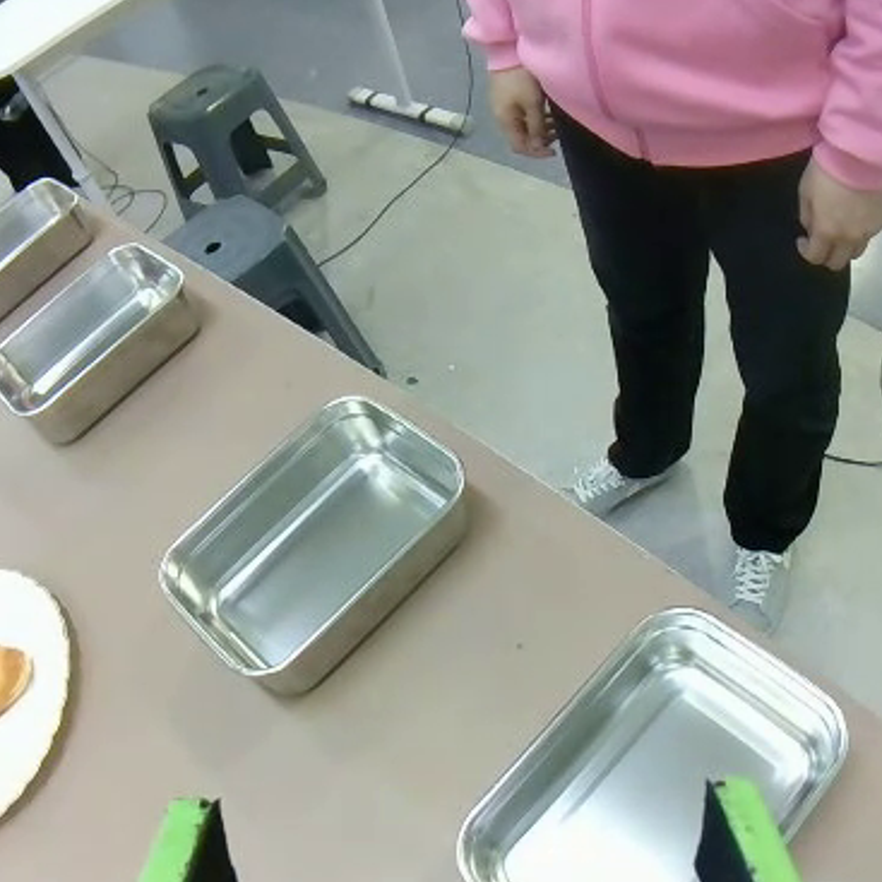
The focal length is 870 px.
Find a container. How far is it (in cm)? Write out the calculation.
Location: (291, 568)
Edges: (213, 647), (426, 435)
Span in the image = sqrt((426 - 213)^2 + (647 - 435)^2) = 301 px
Physical span: about 18.9 cm
Depth = focal length * physical span / span in the image = 870 * 18.9 / 301 = 54.6 cm
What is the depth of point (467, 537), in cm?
55.4
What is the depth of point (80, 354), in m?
0.754
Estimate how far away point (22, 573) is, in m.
0.643
